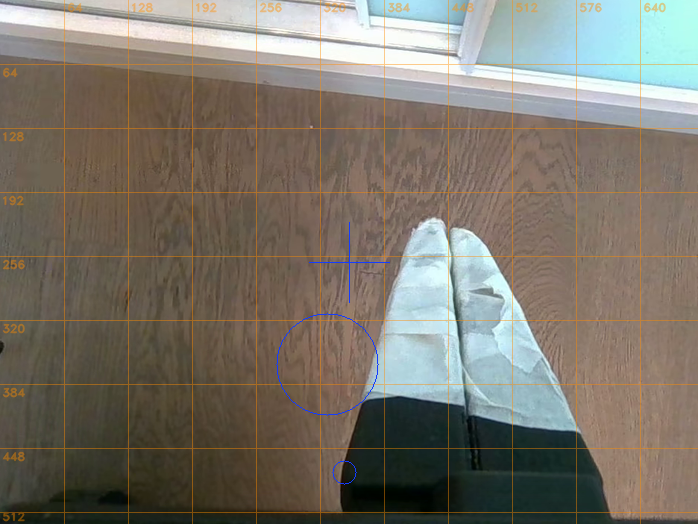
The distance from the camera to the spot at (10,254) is 0.648 metres.
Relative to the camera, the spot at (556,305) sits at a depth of 0.581 metres.
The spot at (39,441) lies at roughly 0.634 metres from the camera.
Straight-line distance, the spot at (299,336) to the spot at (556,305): 0.325 metres.
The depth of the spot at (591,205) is 0.581 metres.
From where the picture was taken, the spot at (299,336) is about 0.610 metres away.
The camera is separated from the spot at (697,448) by 0.561 metres.
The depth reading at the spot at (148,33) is 0.573 metres.
